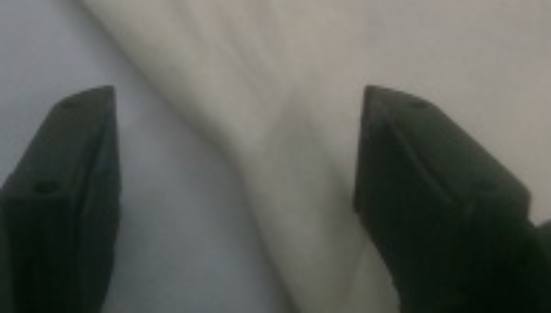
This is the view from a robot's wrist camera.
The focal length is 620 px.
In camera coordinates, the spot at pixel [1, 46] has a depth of 106 millimeters.
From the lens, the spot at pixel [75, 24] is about 106 millimeters away.
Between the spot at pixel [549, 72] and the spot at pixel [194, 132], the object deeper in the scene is the spot at pixel [549, 72].
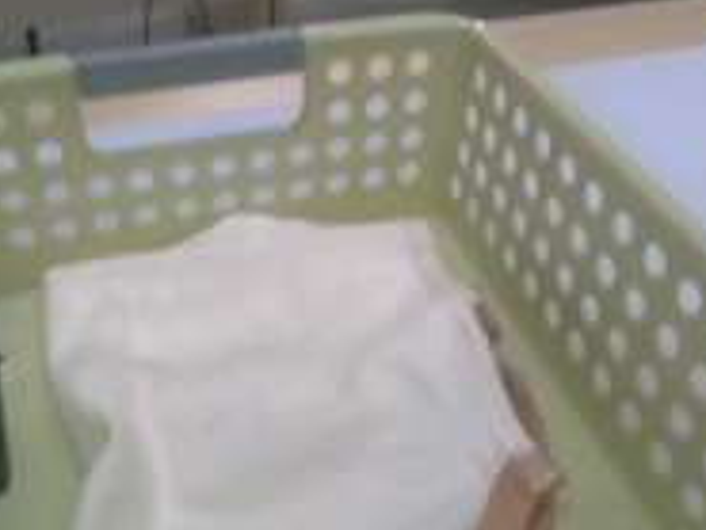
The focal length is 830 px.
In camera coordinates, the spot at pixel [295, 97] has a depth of 328 millimeters.
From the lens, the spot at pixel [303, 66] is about 292 millimeters away.
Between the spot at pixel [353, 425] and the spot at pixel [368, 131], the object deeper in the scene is the spot at pixel [368, 131].
